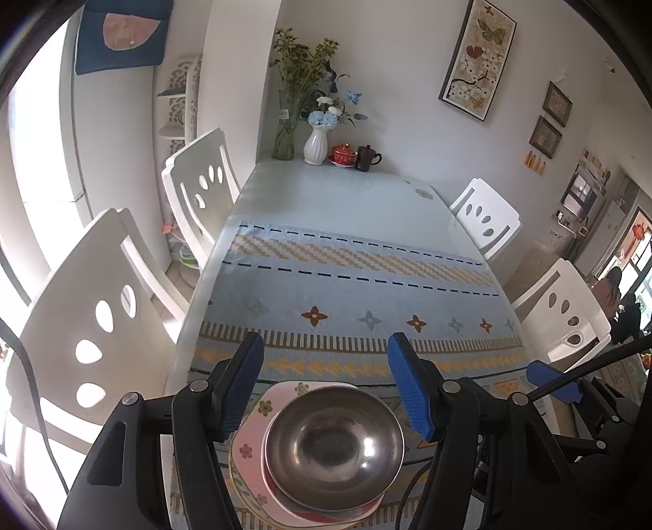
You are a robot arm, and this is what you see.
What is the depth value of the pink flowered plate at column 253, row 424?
0.237 m
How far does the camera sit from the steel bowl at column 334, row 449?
0.191 m
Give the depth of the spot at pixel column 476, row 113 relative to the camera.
0.811 m
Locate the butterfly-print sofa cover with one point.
no butterfly-print sofa cover in this image
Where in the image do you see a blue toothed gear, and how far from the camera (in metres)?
no blue toothed gear in view
